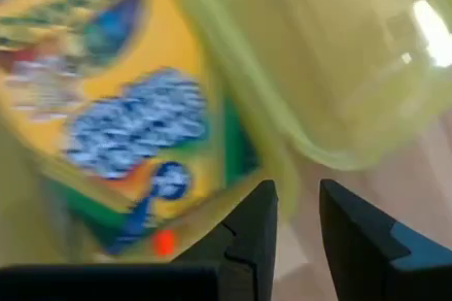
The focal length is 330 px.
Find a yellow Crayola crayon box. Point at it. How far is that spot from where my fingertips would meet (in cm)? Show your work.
Where the fingertips would meet: pixel (303, 193), depth ≈ 10.9 cm
Yellow Crayola crayon box: pixel (77, 47), depth ≈ 12.0 cm
Forward = object depth - fingertip depth = 12.0 - 10.9 = 1.1 cm
Right of the fingertips ≈ -8.0 cm
Down from the fingertips ≈ -5.0 cm
Total distance = √(forward² + right² + down²) = √(1.1² + (-8.0)² + (-5.0)²) = 9.5 cm
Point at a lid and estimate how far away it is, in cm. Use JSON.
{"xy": [357, 33], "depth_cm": 17.8}
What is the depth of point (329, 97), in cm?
17.9
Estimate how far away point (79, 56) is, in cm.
12.0
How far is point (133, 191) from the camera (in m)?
0.129
